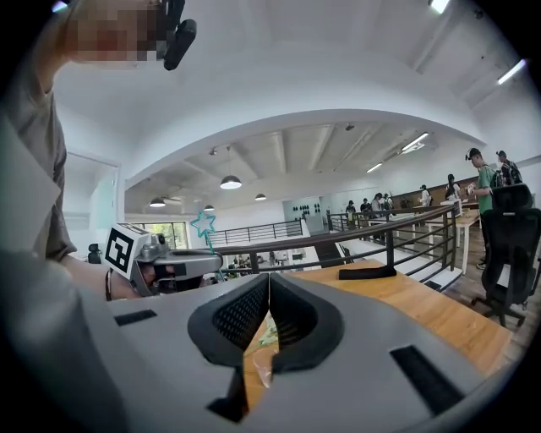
lens-to-point at 249,121 distance (cm) ... 101
distant one of the point at 211,114, the point at 275,216 ... point at 275,216
real distance the point at 338,152 to the point at 189,169 (cm) ... 544
depth reading for the point at 313,216 (cm) ... 614
the point at 189,169 distance from lens (cm) ... 393
the point at 338,152 distance from viewpoint (cm) ... 420
3D dist the point at 275,216 to the point at 359,173 (cm) ... 473
camera range to the point at 359,173 (cm) ... 541
